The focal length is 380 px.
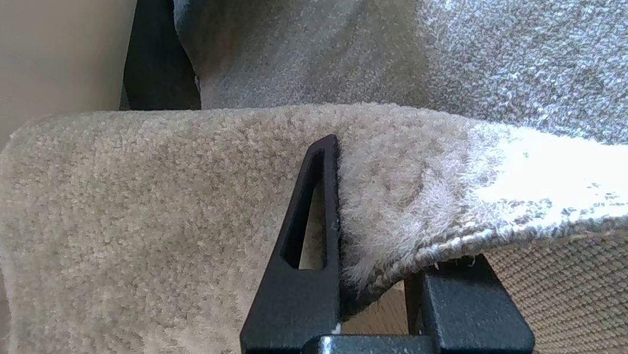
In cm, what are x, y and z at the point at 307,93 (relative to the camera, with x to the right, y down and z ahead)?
(-0.6, -8.6, 39.2)

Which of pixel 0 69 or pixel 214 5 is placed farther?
pixel 214 5

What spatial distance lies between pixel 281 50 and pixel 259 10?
2.60 inches

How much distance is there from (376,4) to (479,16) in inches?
3.70

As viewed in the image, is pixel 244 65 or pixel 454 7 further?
pixel 244 65

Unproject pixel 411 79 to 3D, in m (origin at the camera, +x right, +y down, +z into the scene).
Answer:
(0.072, -0.071, 0.273)

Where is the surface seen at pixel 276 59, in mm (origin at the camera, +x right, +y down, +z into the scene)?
(-42, -133, 428)

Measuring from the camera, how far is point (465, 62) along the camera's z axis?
23.3cm

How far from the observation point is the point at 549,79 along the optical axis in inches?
7.58

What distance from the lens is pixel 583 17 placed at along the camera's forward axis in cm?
17.5

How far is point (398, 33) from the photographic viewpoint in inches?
10.82

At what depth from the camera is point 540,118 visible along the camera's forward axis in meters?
0.20

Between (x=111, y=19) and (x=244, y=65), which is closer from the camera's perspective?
(x=111, y=19)

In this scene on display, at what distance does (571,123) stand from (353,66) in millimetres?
184

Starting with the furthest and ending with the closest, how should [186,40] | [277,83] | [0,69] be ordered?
[186,40] > [277,83] > [0,69]

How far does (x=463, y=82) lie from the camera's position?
23.7 centimetres

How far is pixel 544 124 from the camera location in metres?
0.20

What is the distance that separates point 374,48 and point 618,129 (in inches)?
7.09

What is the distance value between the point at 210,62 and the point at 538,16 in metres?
0.49

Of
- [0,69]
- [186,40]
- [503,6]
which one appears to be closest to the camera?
[503,6]

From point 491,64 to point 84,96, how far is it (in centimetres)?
32.1

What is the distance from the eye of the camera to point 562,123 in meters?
0.19

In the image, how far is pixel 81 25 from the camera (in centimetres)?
27.5
